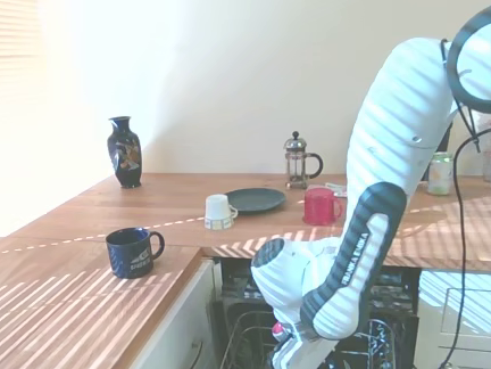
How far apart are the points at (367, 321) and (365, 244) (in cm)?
12.8
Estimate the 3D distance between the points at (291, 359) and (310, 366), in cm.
5.3
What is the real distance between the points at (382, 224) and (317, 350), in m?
0.33
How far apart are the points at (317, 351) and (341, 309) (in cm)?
21.8
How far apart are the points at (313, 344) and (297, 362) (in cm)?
4.5
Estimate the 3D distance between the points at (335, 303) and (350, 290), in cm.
2.7
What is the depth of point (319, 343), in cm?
81.3
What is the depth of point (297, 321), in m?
0.76
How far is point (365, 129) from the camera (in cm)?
57.8
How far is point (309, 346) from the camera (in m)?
0.80
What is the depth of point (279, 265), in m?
0.71
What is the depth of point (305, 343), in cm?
79.2
